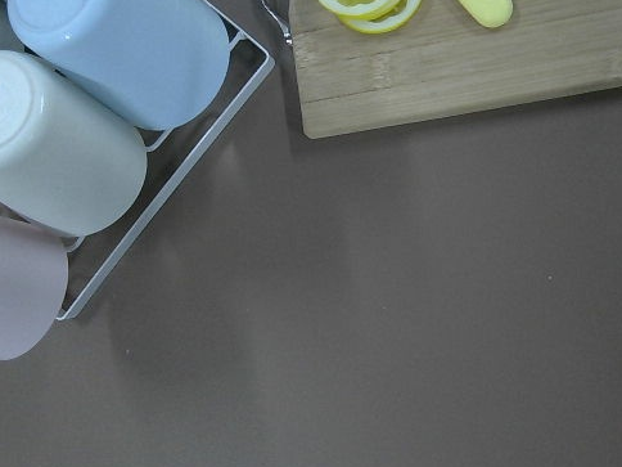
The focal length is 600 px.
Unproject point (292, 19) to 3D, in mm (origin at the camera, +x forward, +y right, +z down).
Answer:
(378, -12, -136)

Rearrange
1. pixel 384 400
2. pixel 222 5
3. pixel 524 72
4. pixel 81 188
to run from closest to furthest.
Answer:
pixel 81 188 → pixel 524 72 → pixel 384 400 → pixel 222 5

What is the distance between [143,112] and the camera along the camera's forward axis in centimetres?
30.4

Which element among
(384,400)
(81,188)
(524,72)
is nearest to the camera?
(81,188)

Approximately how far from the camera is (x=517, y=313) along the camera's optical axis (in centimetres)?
36.1

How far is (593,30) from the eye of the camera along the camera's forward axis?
1.116 ft

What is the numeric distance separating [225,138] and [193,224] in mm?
63

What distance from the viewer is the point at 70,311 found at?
416mm

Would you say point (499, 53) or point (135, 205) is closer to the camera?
point (499, 53)

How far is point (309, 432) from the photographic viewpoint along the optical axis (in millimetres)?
388

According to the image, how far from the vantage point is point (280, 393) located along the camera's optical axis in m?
0.392

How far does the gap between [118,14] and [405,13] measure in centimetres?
17.4

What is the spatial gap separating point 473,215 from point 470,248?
0.82 inches

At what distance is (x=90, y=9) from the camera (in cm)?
24.9

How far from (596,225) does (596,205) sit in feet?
0.040

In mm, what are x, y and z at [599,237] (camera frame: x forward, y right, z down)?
(352, 171, 2)

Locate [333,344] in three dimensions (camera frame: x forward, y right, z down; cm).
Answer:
(38.5, 1.4, 7.1)

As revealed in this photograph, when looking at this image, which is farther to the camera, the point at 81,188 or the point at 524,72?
the point at 524,72

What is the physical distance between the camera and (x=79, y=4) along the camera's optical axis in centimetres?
24.9

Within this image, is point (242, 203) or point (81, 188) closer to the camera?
point (81, 188)

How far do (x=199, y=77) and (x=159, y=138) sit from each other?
4.31 inches

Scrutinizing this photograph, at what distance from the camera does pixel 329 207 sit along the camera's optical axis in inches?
15.24

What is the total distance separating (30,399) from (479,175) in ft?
1.142
